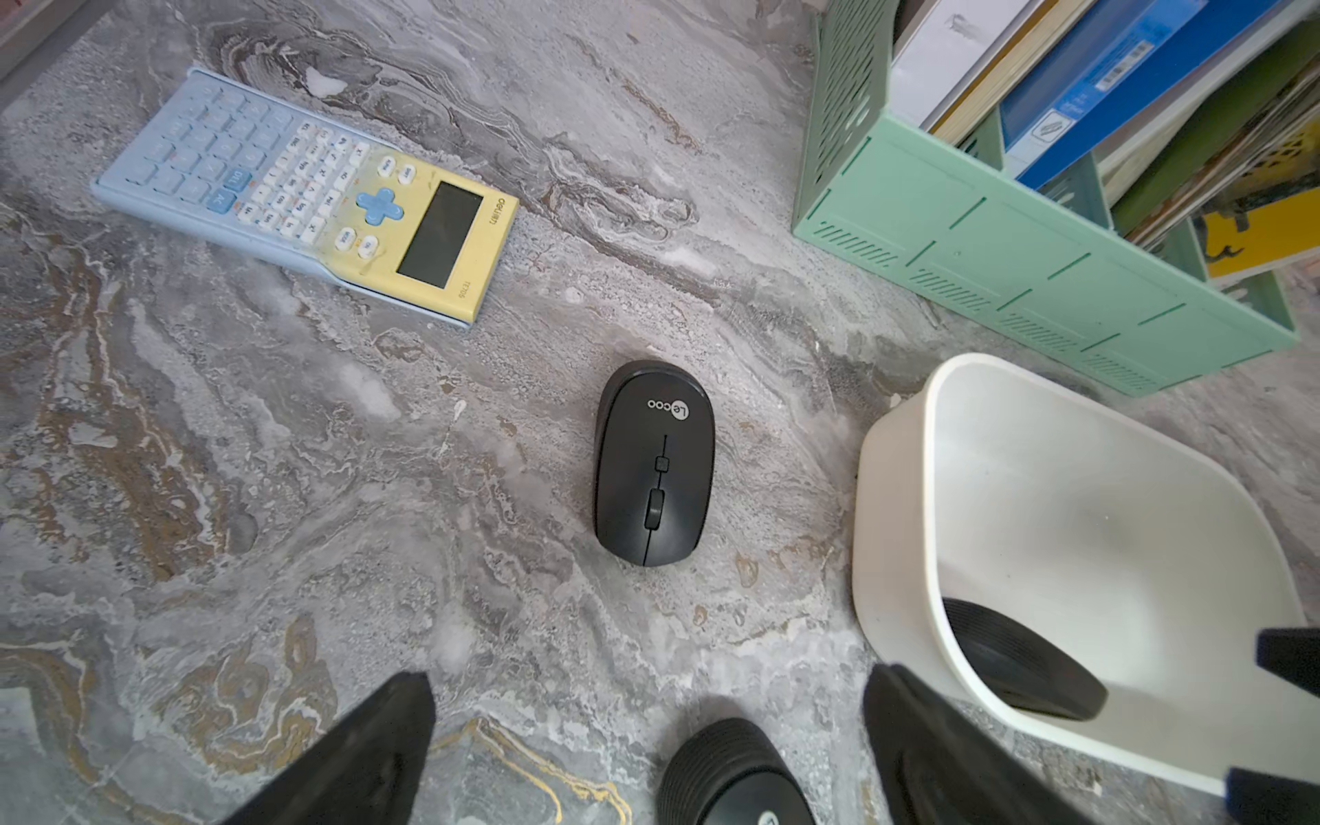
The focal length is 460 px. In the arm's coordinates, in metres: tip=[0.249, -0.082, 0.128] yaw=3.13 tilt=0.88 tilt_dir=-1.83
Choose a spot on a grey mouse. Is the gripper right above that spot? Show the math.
Grey mouse: at (653, 416)
Going straight down, the gripper lands at: (571, 650)
Gap right in the image ≈ 0.029 m
Gap up in the image ≈ 0.093 m
Image right, in the arm's axes = (cos(yaw), sin(yaw)) = (cos(3.13), sin(3.13)) = (-1.000, 0.012)
Image up, in the arm's axes = (-sin(yaw), cos(yaw)) = (-0.012, -1.000)
Move = gap right × image right + gap up × image up = 0.029 × (-1.000, 0.012) + 0.093 × (-0.012, -1.000) = (-0.030, -0.093) m
Target = tip + move = (0.249, -0.082) + (-0.030, -0.093) = (0.219, -0.175) m
Length of the move = √((-0.030)² + (-0.093)²) = 0.098 m
Lined up (within 0.02 m)? 0.098 ≥ 0.02, so no
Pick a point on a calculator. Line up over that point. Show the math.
Calculator: at (240, 170)
Going straight down, the gripper lands at: (571, 650)
Gap right in the image ≈ -0.164 m
Gap up in the image ≈ 0.192 m
Image right, in the arm's axes = (cos(yaw), sin(yaw)) = (cos(3.13), sin(3.13)) = (-1.000, 0.012)
Image up, in the arm's axes = (-sin(yaw), cos(yaw)) = (-0.012, -1.000)
Move = gap right × image right + gap up × image up = -0.164 × (-1.000, 0.012) + 0.192 × (-0.012, -1.000) = (0.162, -0.194) m
Target = tip + move = (0.249, -0.082) + (0.162, -0.194) = (0.411, -0.276) m
Length of the move = √(0.162² + (-0.194)²) = 0.253 m
Lined up before the move (within 0.02 m)? 0.253 ≥ 0.02, so no
